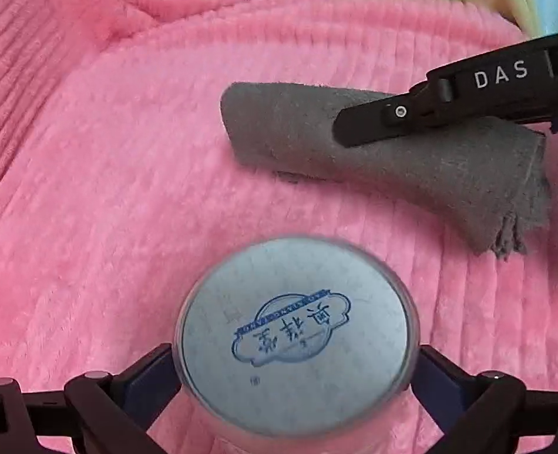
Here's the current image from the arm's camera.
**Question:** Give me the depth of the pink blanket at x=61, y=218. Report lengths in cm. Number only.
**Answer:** 35.3

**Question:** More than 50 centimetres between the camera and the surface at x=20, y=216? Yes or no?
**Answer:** no

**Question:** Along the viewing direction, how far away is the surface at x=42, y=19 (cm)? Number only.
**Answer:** 44.4

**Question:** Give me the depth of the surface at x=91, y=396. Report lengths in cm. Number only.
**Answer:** 8.7

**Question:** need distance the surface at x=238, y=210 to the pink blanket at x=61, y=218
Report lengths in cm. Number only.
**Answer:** 16.2

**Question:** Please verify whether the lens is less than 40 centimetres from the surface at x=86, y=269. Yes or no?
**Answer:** yes

